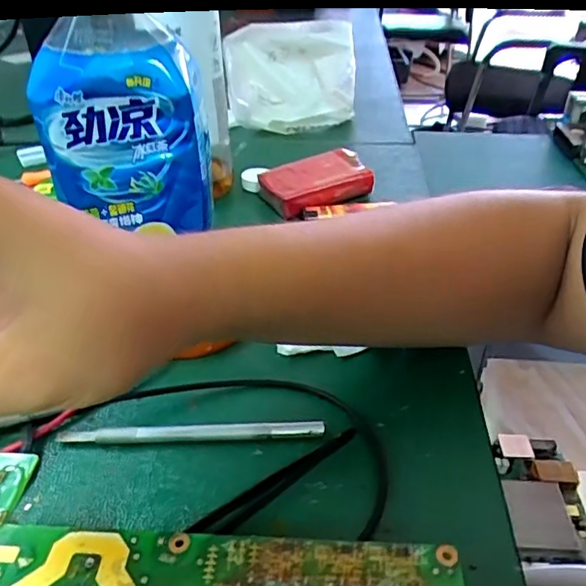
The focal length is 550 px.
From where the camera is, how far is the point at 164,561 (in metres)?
0.196

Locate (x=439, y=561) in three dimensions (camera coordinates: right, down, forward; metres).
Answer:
(0.051, 0.094, 0.193)

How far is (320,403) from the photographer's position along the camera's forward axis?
0.975 ft

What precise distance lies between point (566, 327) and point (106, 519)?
25.8 cm

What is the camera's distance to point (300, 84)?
0.624 metres

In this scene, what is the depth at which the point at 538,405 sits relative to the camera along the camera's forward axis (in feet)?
4.112

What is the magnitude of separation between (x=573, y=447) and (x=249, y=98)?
110.2 centimetres

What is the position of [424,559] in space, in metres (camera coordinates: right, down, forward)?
(0.046, 0.093, 0.193)

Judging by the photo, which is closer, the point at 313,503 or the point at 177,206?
the point at 313,503

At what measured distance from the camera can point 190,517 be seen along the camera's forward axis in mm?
246

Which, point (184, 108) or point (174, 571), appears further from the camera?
point (184, 108)

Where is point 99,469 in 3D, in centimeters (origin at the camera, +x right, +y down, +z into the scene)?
(-9.3, 8.5, 26.7)

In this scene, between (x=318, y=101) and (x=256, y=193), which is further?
(x=318, y=101)

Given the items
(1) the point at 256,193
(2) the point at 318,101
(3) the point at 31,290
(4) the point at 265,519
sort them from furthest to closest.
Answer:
1. (2) the point at 318,101
2. (1) the point at 256,193
3. (4) the point at 265,519
4. (3) the point at 31,290

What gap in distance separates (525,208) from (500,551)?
181mm

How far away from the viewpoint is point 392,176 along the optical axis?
538 millimetres

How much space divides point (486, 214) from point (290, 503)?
0.182m

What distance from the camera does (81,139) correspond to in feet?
1.096

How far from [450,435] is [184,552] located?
0.489ft

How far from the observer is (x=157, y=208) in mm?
364

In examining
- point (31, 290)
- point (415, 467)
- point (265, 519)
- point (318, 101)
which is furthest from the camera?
point (318, 101)

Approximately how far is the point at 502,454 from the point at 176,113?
2.787 ft

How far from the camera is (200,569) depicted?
0.193m
